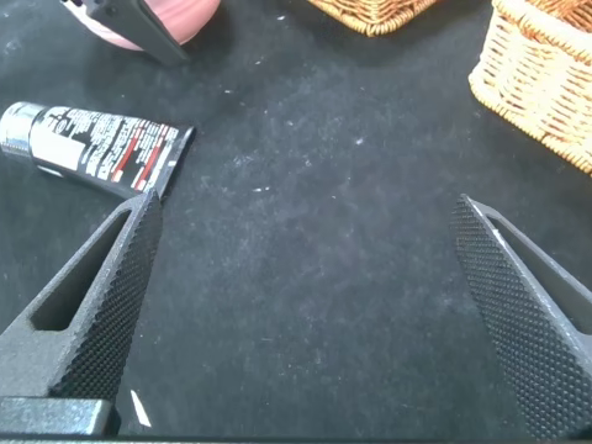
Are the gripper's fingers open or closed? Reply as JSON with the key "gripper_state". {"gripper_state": "open"}
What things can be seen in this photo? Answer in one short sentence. There is a dark tube with printed text, parts of wicker baskets, a pink rounded object with a dark piece in front of it, and two gripper fingers over a dark surface.
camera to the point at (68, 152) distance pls approx. 27.4 centimetres
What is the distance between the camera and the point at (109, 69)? approx. 36.2 centimetres
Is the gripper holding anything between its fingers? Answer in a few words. No, nothing.
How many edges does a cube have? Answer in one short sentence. A cube has twelve edges.
